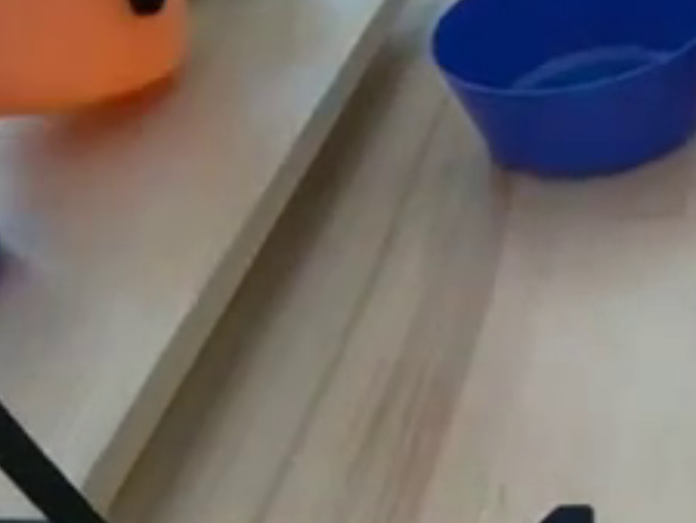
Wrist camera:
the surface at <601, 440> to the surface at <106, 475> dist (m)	0.137
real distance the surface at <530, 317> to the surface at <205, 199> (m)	0.121
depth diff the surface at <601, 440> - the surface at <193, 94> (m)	-0.161
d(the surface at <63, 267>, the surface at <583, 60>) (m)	0.236
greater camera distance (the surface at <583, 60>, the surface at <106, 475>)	surface at <583, 60>
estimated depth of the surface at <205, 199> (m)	0.377
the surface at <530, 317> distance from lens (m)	0.340
